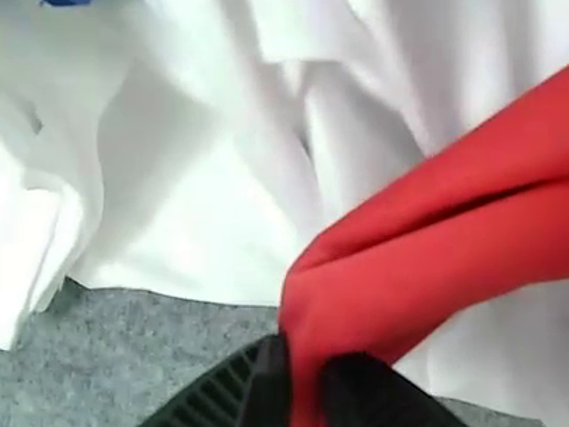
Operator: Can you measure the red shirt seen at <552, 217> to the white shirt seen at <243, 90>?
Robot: 5.6 cm
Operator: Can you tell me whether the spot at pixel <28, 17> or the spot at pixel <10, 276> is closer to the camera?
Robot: the spot at pixel <28, 17>
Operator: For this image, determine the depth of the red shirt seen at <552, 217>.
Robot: 10.1 cm
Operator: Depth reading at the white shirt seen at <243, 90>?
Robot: 10.9 cm
